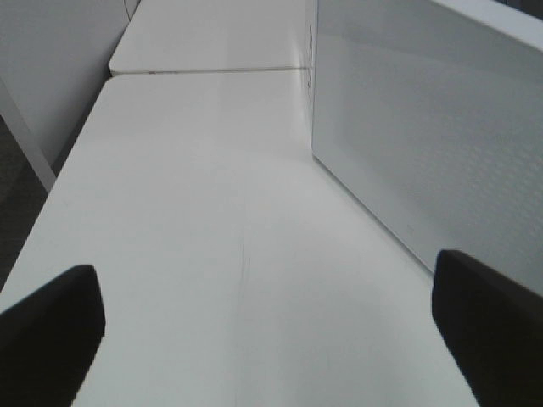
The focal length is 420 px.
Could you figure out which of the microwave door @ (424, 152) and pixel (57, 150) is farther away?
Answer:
pixel (57, 150)
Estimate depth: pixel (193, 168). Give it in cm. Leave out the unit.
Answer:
55.9
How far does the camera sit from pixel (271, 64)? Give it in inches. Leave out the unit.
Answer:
29.0
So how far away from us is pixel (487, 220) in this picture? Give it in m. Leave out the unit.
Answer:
0.338
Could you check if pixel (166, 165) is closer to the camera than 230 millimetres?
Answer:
no
